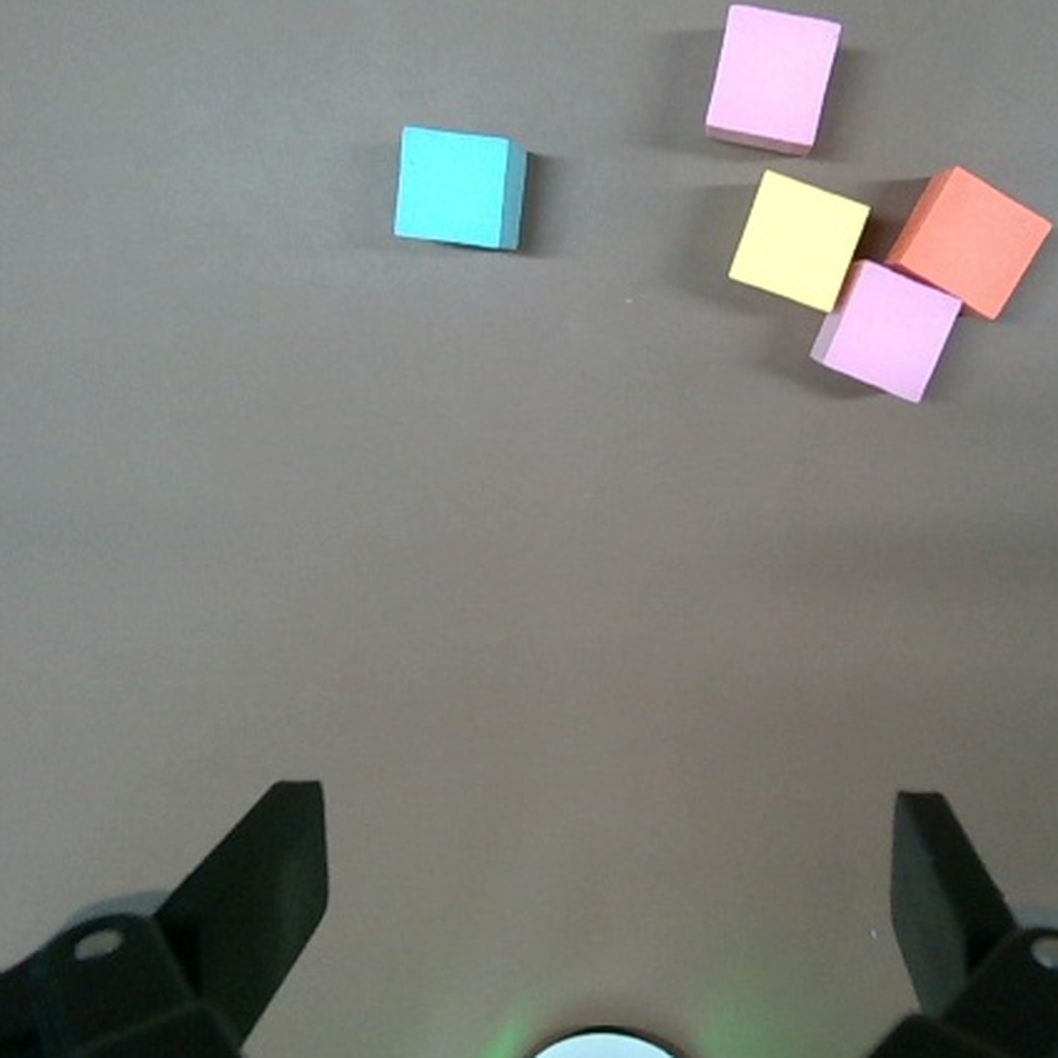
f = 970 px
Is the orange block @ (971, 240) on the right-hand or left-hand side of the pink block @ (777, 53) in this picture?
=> right
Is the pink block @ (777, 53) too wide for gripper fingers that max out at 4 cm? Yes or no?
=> Yes.
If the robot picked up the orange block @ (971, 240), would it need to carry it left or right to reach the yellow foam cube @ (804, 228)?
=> left
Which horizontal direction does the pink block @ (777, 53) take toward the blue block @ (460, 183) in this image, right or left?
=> left
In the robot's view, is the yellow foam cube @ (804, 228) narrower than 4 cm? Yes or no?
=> No.
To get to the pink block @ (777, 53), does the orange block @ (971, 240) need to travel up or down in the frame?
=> up
